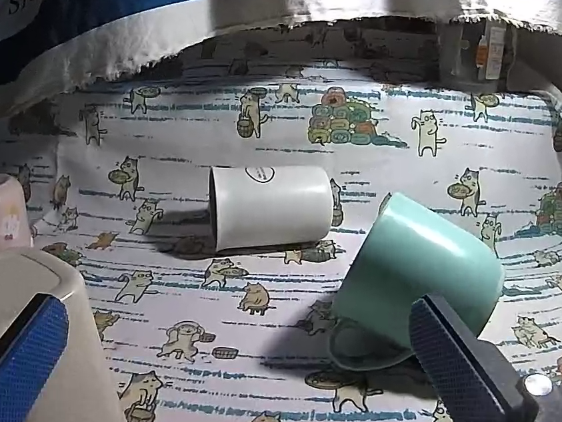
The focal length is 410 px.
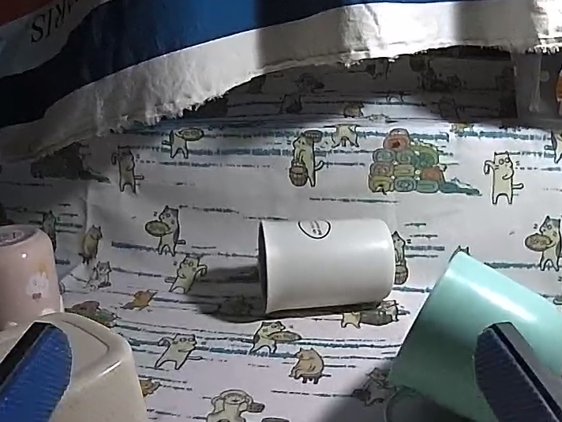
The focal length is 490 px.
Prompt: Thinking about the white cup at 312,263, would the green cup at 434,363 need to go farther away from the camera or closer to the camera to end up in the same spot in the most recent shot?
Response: farther

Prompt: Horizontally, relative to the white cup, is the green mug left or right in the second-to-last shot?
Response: right

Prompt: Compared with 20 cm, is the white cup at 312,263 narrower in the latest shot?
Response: yes

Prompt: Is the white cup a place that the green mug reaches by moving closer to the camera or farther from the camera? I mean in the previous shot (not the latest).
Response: farther

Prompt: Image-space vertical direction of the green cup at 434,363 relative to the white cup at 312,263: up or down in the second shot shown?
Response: down

